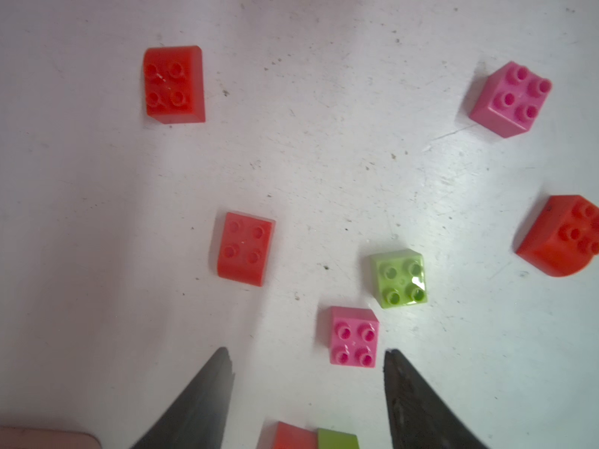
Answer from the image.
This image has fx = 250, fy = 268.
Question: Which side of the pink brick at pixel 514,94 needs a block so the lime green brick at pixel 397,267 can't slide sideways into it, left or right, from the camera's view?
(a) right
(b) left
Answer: b

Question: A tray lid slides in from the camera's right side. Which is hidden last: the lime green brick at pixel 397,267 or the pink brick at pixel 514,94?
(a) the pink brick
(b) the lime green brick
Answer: b

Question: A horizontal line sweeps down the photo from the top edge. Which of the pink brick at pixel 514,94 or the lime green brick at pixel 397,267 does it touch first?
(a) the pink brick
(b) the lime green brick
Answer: a

